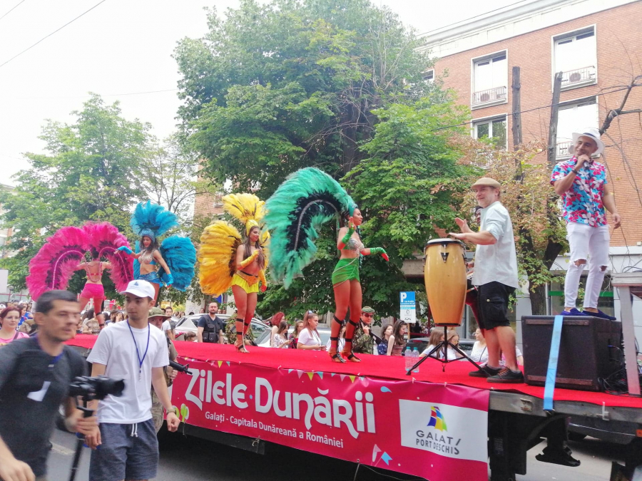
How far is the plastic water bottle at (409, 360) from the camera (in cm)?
516.4
